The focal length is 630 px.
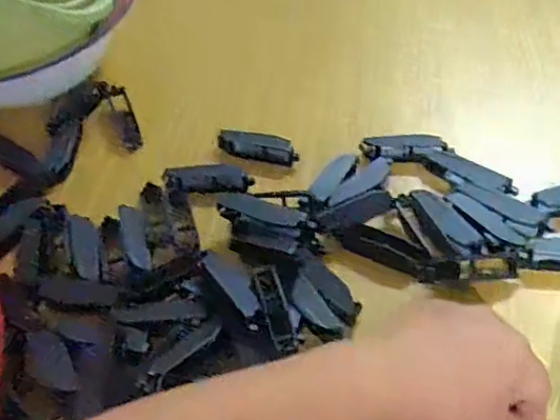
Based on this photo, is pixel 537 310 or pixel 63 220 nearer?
pixel 537 310

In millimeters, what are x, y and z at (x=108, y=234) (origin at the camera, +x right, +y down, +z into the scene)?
(-131, 19, 483)

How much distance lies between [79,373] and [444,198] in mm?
286

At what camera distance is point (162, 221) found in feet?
1.604

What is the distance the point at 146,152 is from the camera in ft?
1.839

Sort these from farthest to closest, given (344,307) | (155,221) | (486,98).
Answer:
1. (486,98)
2. (155,221)
3. (344,307)

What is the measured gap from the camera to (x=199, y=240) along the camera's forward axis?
18.56 inches

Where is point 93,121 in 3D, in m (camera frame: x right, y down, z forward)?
(-0.175, -0.083, 0.595)

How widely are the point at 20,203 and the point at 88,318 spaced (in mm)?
159

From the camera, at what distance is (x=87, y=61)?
0.602 metres

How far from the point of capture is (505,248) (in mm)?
444

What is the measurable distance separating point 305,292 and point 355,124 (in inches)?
8.22

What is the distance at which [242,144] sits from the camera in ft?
1.762

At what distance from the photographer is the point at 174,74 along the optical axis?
1.981 feet

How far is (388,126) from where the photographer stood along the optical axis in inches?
22.26

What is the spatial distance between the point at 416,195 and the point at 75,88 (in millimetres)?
343

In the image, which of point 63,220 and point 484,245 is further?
point 63,220

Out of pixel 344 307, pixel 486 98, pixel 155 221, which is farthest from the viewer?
pixel 486 98

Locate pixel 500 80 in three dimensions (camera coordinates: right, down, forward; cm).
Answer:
(20.9, -12.3, 58.9)

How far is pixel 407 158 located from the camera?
1.709 ft

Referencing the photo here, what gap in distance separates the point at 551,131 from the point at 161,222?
0.337 metres

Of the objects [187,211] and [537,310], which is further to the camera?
[187,211]
